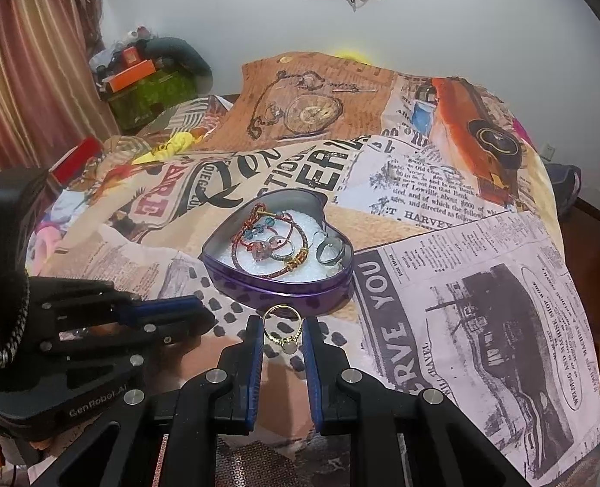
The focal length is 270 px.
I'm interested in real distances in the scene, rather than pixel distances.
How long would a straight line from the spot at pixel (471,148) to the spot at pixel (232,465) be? Around 62.1 cm, point to point.
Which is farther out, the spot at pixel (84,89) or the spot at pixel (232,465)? The spot at pixel (84,89), by depth.
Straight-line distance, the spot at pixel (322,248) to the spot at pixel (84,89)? Somewhere around 197.2 cm.
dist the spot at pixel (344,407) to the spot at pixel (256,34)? Around 165.4 cm.
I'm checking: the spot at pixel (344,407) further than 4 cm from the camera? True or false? True.
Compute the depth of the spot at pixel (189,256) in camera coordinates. 20.3 cm.
